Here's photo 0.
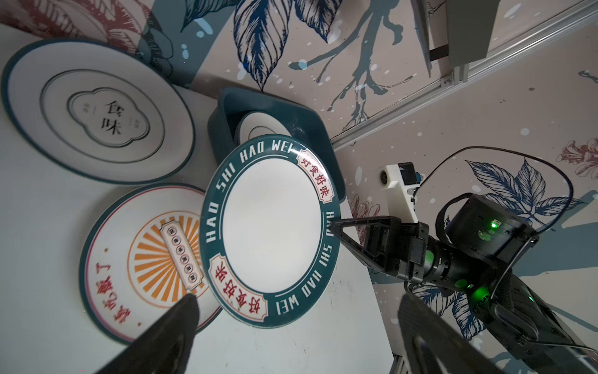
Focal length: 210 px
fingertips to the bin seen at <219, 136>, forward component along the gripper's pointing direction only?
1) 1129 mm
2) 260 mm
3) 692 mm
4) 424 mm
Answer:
2) 260 mm
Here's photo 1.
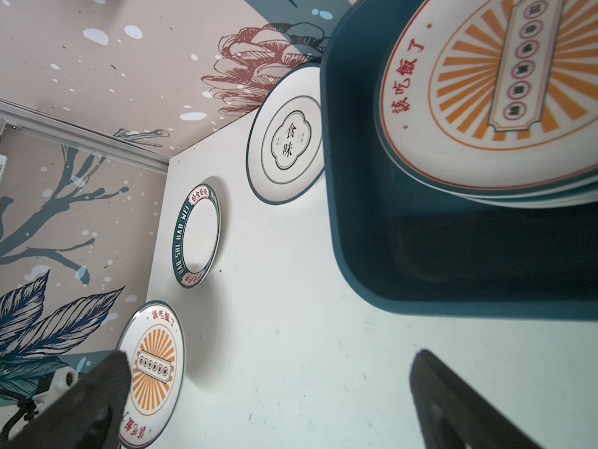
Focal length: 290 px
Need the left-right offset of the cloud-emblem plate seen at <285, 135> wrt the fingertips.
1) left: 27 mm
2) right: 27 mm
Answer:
2) right: 27 mm
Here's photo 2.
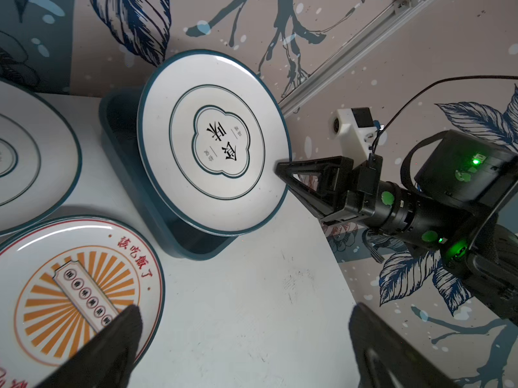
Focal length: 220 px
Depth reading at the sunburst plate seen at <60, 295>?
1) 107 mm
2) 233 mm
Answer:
2) 233 mm
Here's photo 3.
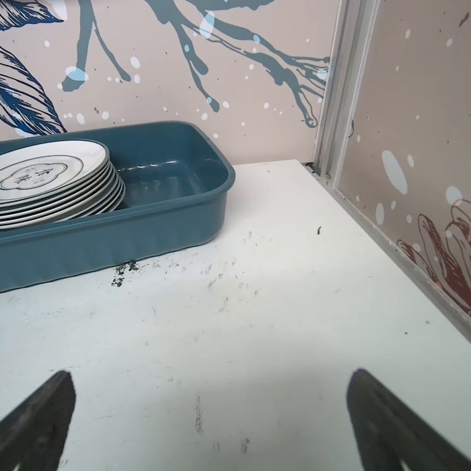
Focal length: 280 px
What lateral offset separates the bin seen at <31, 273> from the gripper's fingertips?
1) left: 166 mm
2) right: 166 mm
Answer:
1) left: 166 mm
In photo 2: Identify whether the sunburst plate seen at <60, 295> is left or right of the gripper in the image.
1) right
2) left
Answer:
2) left
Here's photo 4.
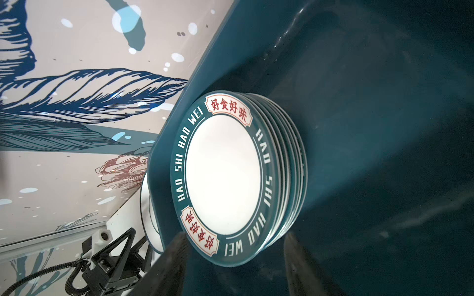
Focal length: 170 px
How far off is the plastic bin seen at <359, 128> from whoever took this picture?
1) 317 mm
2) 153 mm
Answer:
2) 153 mm
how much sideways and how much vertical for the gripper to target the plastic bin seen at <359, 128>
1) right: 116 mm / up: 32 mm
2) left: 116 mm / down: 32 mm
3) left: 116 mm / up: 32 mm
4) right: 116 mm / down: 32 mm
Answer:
1) right: 116 mm / up: 32 mm
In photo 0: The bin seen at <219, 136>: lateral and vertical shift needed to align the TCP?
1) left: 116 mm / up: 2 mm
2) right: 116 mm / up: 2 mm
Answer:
1) left: 116 mm / up: 2 mm
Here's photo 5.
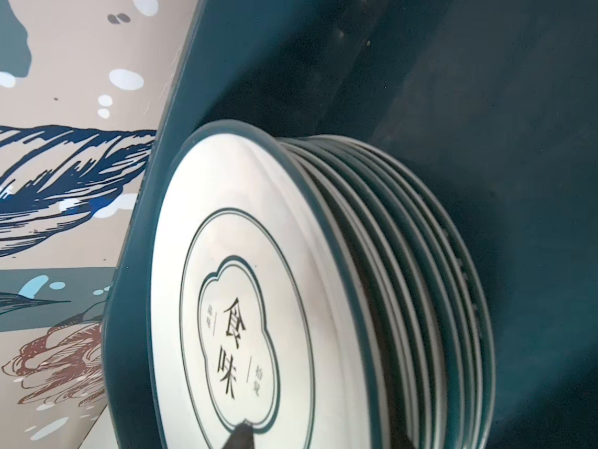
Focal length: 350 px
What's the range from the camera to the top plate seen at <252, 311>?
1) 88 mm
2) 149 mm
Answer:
2) 149 mm
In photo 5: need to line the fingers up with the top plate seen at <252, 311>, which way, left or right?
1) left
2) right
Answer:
1) left
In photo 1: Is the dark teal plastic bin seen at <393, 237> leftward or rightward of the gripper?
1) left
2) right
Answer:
2) right
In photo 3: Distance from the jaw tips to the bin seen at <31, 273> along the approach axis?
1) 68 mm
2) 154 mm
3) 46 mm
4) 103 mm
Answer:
2) 154 mm
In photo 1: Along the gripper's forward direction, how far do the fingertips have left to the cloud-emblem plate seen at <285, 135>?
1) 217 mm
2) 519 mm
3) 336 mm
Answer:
3) 336 mm
